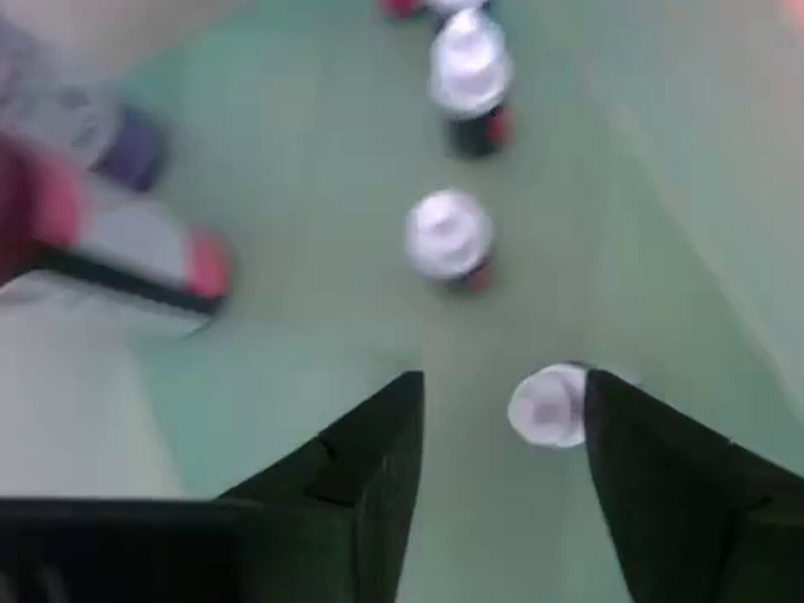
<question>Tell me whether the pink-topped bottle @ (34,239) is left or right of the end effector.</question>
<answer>left</answer>
